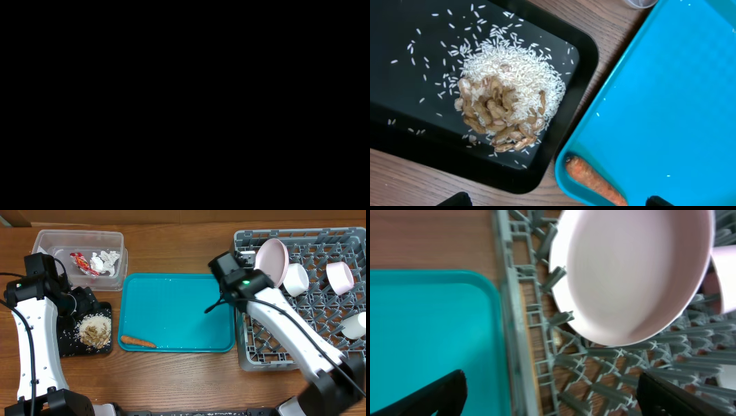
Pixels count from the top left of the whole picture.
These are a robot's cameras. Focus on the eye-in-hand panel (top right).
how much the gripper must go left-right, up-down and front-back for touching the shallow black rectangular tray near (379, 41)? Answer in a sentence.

From the current fingertip position, the shallow black rectangular tray near (379, 41) is reached by moving 179 mm left, 49 mm up and 165 mm forward.

